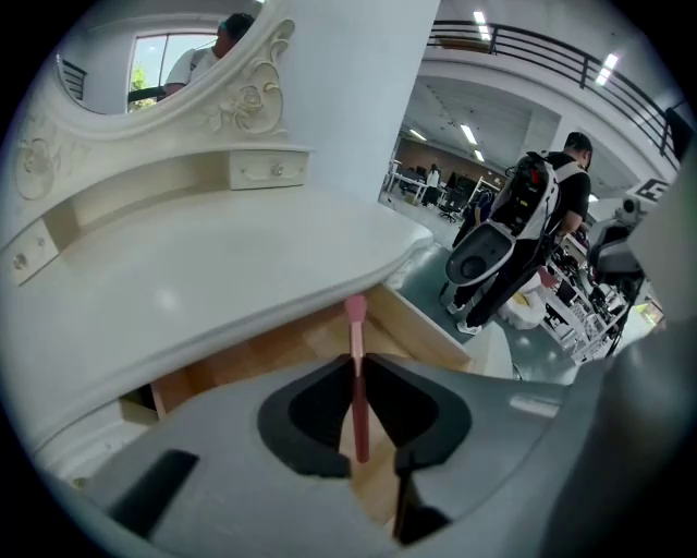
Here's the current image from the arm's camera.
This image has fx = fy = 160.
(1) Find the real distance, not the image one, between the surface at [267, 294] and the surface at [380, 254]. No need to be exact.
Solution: Straight line: 14 cm.
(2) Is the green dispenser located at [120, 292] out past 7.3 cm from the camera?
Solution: There isn't a green dispenser in this view.
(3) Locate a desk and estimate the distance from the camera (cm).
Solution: [217, 273], 12 cm
